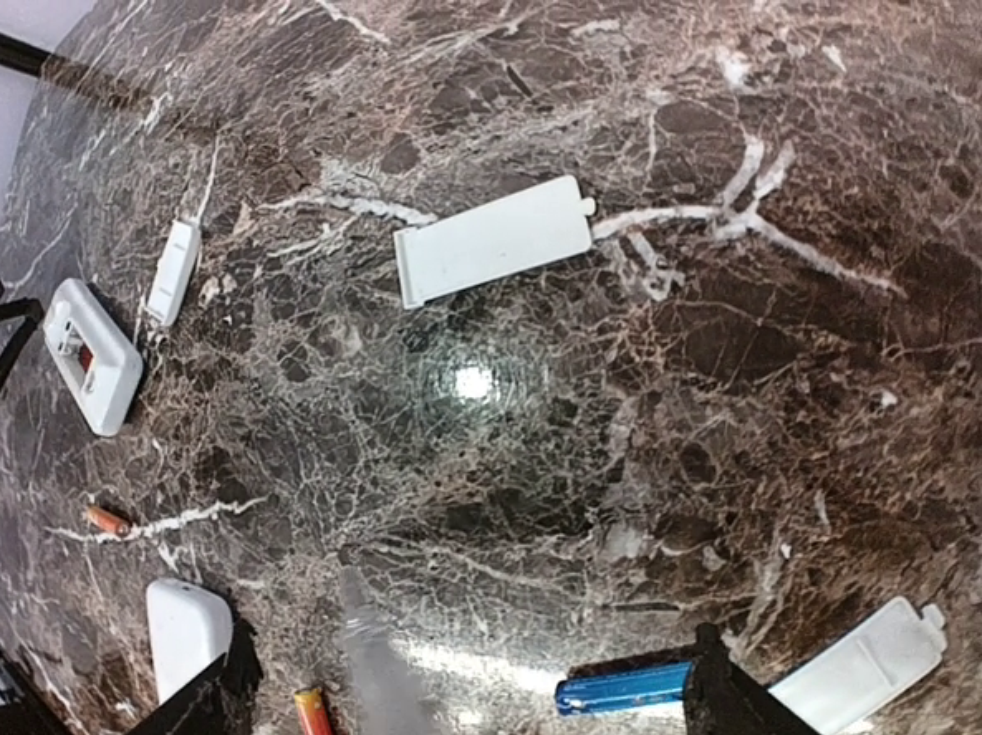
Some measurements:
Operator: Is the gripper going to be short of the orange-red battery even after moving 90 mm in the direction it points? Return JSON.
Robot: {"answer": false}
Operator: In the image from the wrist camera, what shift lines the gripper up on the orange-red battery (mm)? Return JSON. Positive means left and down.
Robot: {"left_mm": 56, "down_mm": 104}
